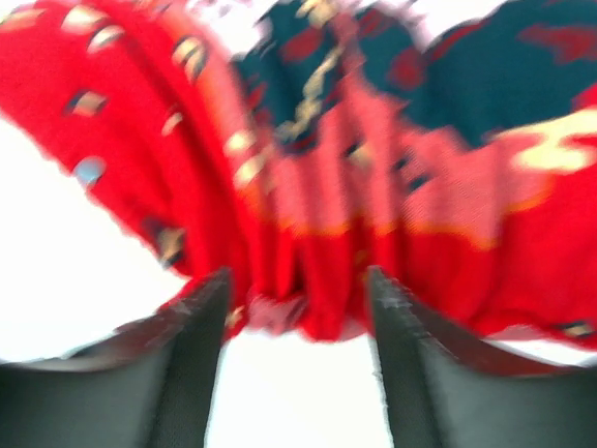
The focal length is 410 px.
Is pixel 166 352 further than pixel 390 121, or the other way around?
pixel 390 121

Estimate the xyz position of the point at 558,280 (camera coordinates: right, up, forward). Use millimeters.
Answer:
(125, -27, 191)

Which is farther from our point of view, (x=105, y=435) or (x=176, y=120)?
(x=176, y=120)

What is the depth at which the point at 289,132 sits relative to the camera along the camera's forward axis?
20.2 centimetres

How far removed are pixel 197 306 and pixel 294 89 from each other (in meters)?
0.138

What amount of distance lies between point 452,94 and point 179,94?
140 mm

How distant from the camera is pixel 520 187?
0.189 meters

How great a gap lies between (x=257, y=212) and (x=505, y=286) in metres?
0.131

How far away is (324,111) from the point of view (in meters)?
0.203

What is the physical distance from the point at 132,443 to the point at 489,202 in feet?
0.573

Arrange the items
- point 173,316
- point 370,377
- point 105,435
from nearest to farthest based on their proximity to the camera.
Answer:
point 105,435, point 173,316, point 370,377

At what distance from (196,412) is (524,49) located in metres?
0.216

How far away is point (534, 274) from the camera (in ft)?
0.634

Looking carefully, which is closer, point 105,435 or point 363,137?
point 105,435

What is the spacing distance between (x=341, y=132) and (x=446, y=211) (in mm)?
64

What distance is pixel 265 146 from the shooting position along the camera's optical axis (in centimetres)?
20.4

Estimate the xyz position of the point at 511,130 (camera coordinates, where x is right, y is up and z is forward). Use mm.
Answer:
(103, 45, 191)

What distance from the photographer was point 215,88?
20.7cm

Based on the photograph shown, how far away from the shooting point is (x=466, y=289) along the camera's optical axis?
0.201 m

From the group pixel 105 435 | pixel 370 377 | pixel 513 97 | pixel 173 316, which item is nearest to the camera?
pixel 105 435

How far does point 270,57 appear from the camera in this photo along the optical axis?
209 millimetres

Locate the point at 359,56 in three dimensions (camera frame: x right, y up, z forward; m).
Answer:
(0.031, 0.085, 0.203)

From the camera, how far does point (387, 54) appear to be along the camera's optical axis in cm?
20.0
